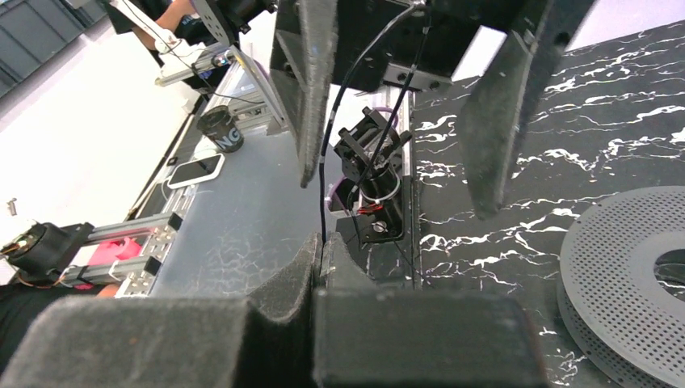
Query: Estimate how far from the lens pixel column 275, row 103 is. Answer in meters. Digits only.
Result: 0.813
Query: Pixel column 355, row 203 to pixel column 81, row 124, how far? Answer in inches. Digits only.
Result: 89.9
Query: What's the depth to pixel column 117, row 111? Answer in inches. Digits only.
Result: 92.4
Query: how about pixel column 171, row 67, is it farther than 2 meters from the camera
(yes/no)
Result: No
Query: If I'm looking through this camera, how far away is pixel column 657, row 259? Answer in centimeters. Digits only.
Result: 32.0
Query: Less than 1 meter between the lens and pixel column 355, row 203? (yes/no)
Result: Yes
